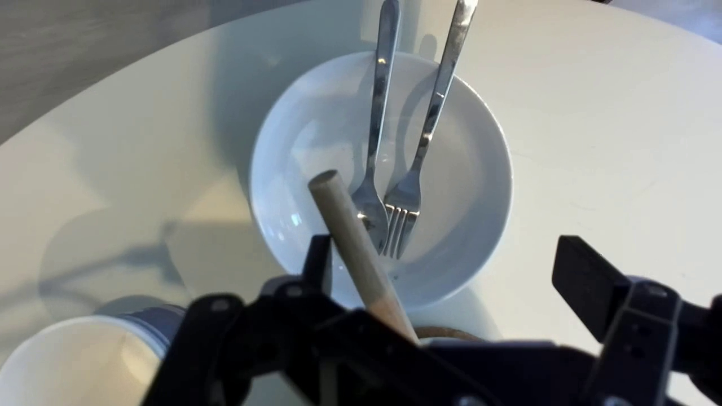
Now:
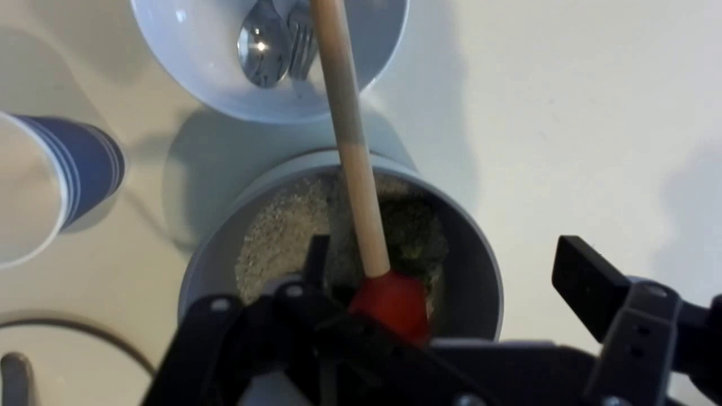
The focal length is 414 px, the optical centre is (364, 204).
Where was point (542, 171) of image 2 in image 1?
hidden
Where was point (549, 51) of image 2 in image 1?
[632, 229]
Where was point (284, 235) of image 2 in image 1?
out of view
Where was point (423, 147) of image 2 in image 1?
[515, 326]
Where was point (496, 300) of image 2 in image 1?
out of view
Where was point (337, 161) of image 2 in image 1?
hidden
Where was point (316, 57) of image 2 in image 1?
[410, 240]
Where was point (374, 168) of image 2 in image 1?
hidden
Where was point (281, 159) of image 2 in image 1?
hidden
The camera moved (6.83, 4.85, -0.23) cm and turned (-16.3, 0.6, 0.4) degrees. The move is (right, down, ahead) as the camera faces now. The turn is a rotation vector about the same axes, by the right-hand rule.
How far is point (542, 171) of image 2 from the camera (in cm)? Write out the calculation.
Same point in image 1: hidden, so can't triangulate
Depth by eye ≈ 37.4 cm
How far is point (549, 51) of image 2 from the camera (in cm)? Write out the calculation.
Same point in image 1: (632, 229)
Lens distortion: small
With the camera's turn undone = (632, 229) rotated by (16.3, -0.6, -0.4) degrees = (632, 108)
Shift in x = 632 - 549 = 83 px
Pixels from centre = 632 - 364 = 268 px
Depth = (focal length × move right - pixels from centre × move ahead) / shift = (414 × 6.83 - 268 × (-0.23)) / 83 = (2827.62 - (-61.64)) / 83 = 2889.26 / 83 = 34.8 cm
